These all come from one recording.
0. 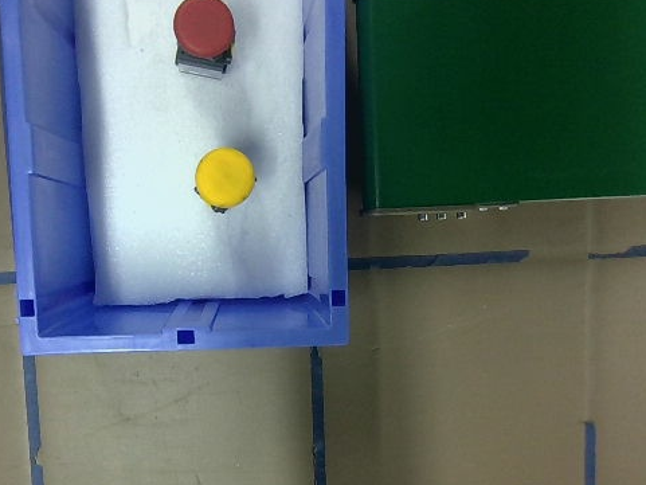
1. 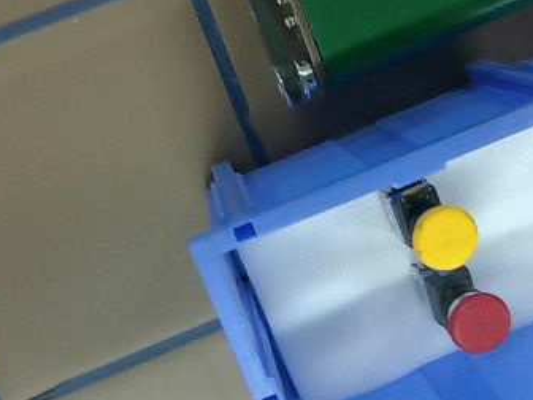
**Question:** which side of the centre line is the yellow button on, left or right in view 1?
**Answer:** Right.

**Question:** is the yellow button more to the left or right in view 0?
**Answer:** Left.

